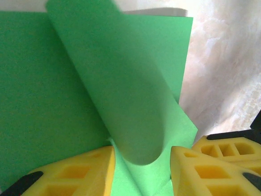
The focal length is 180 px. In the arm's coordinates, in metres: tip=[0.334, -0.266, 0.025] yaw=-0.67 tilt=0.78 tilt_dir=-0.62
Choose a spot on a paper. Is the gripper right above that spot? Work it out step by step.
Paper: pixel (44, 93)
Going straight down, the gripper lands at: (141, 154)
Offset right in the picture ≈ -0.036 m
Offset up in the picture ≈ 0.043 m
Picture right, in the arm's axes = (cos(yaw), sin(yaw)) = (cos(-0.67), sin(-0.67)) = (0.784, -0.621)
Picture up, in the arm's axes = (-sin(yaw), cos(yaw)) = (0.621, 0.784)
Move = offset right * picture right + offset up * picture up = -0.036 * (0.784, -0.621) + 0.043 * (0.621, 0.784) = (-0.002, 0.056) m
New position = tip + move = (0.334, -0.266) + (-0.002, 0.056) = (0.332, -0.210) m
Length of the move = sqrt((-0.002)^2 + 0.056^2) = 0.056 m
Lined up (within 0.02 m)? 0.056 >= 0.02, so no
